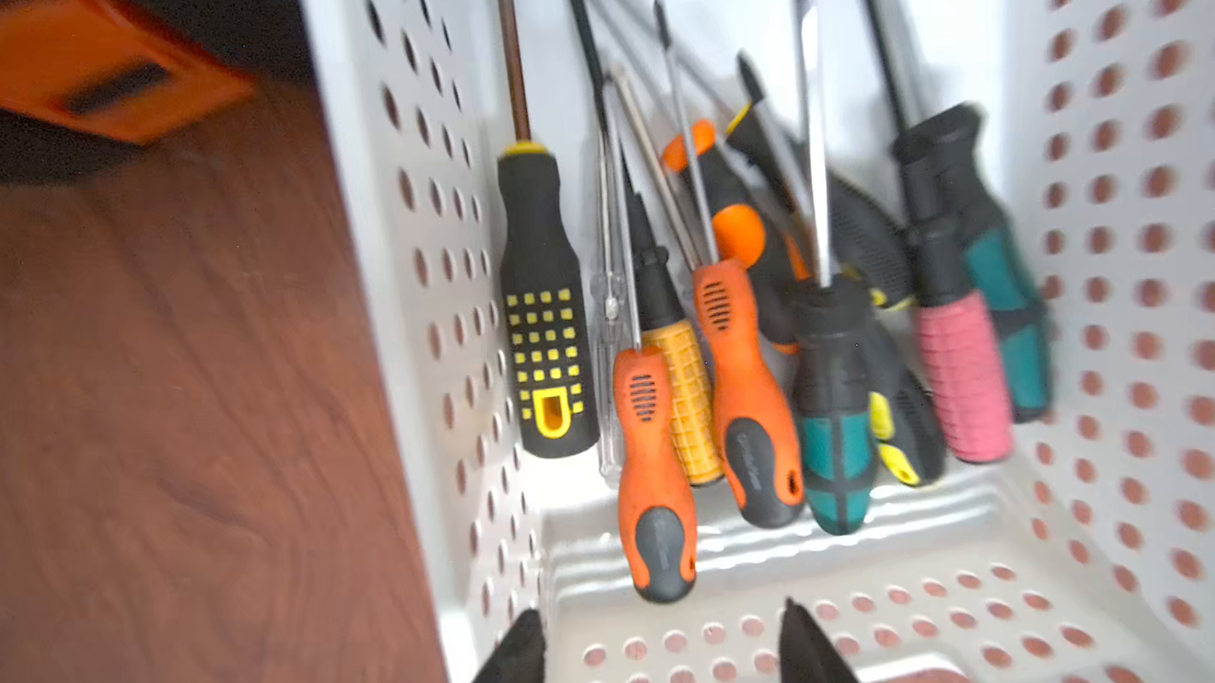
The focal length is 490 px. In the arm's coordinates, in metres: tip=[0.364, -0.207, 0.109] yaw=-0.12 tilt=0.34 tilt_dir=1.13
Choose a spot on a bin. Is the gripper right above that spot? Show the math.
Bin: at (359, 170)
Spot straight below the gripper: (639, 471)
Offset right in the image ≈ -0.055 m
Offset up in the image ≈ 0.081 m
Image right, in the arm's axes = (cos(yaw), sin(yaw)) = (cos(-0.12), sin(-0.12)) = (0.993, -0.120)
Image up, in the arm's axes = (-sin(yaw), cos(yaw)) = (0.120, 0.993)
Move = offset right × image right + offset up × image up = -0.055 × (0.993, -0.120) + 0.081 × (0.120, 0.993) = (-0.045, 0.087) m
New position = tip + move = (0.364, -0.207) + (-0.045, 0.087) = (0.319, -0.120) m
Length of the move = √((-0.045)² + 0.087²) = 0.098 m
Lined up (within 0.02 m)? 0.098 ≥ 0.02, so no
